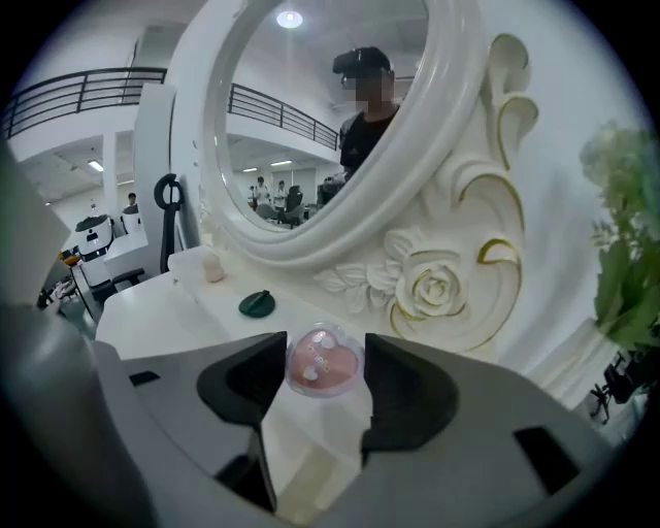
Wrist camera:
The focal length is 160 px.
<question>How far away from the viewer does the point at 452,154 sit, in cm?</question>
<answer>roughly 8.3 cm</answer>
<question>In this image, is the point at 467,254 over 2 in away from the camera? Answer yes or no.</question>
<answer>yes</answer>
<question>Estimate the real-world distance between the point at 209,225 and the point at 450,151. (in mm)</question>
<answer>roughly 488 mm</answer>
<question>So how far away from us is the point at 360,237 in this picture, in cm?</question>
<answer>roughly 14.5 cm</answer>
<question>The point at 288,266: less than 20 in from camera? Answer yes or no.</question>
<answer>yes</answer>
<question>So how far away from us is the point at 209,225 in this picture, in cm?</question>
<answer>roughly 35.1 cm</answer>
